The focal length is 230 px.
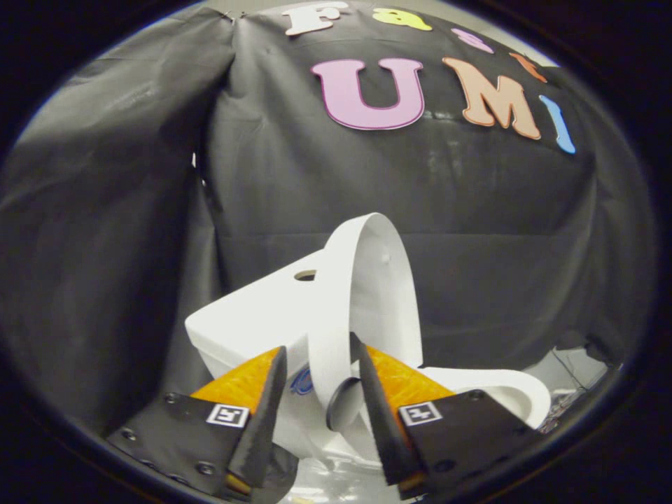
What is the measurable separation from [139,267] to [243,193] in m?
0.348

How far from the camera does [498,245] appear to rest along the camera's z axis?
22.41 inches

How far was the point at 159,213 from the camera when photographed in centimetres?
34.7

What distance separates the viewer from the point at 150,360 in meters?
0.265

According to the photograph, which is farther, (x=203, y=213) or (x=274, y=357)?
(x=203, y=213)

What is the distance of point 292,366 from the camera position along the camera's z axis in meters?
0.146

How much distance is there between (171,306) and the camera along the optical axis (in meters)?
0.355

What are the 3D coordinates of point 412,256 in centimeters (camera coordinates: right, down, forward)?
(20.7, 1.3, 59.5)

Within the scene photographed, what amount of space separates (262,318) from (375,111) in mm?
607

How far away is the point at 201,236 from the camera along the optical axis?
1.559ft

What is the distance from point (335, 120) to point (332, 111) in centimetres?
3.5

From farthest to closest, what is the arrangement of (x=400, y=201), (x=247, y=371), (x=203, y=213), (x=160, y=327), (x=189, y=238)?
(x=400, y=201)
(x=203, y=213)
(x=189, y=238)
(x=160, y=327)
(x=247, y=371)

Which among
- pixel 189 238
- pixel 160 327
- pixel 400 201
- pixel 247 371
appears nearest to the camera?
pixel 247 371

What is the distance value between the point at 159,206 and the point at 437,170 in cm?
65.7

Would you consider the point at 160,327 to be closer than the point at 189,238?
Yes

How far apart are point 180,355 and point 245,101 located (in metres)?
0.765

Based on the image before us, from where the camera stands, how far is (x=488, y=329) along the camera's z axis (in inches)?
24.79

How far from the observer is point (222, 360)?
0.148 meters

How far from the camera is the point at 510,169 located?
0.493 metres

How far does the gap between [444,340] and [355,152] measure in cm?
70.8

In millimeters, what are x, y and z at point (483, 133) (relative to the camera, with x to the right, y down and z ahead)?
(422, -392, 465)

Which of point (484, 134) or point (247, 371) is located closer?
point (247, 371)

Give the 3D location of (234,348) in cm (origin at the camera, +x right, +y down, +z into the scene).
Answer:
(-7.1, 7.8, 13.7)
